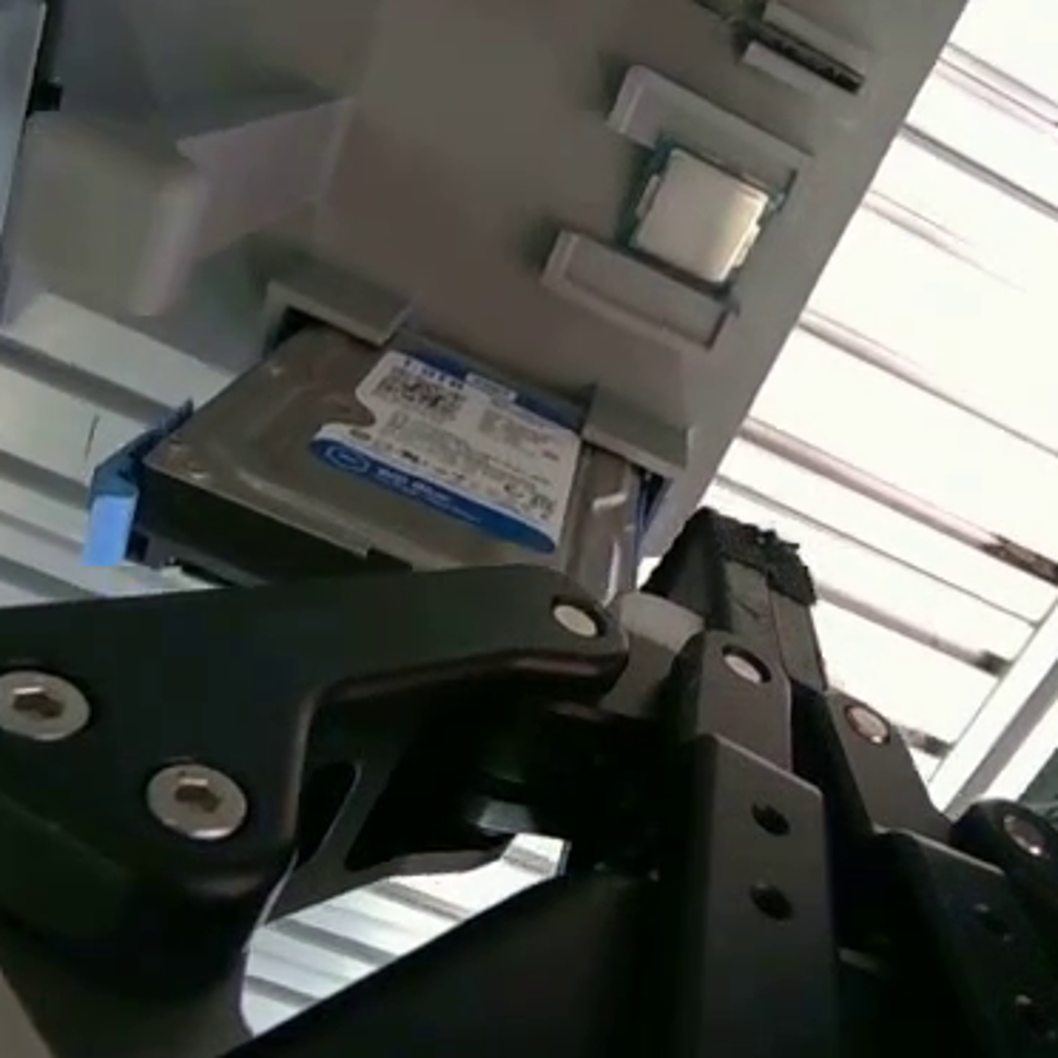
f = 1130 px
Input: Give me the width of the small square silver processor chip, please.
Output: about 1.3 inches
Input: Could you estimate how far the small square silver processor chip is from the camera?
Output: about 12.6 inches
